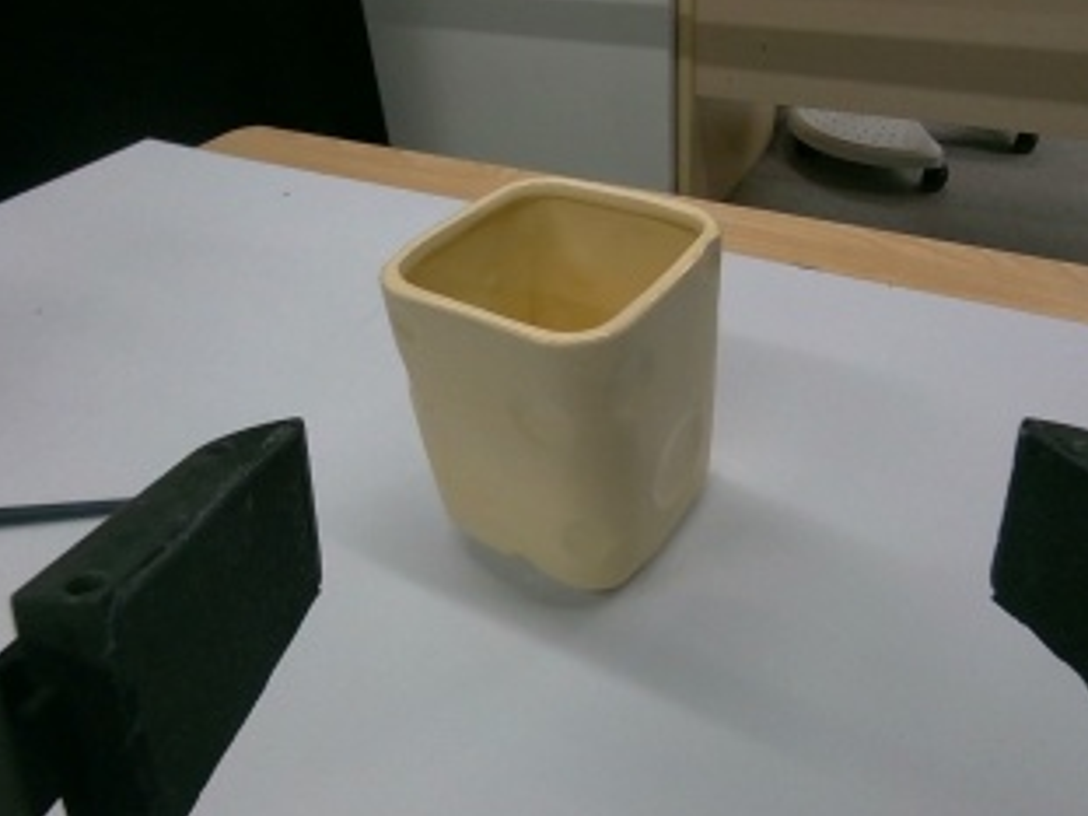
What's the camera depth reading for the cup @ (547, 292)? Answer in a sentence.
=> Seen from the camera, the cup @ (547, 292) lies at a depth of 27.7 cm.
Exceeds 20 cm in width: the cup @ (547, 292)? (Y/N)
=> N
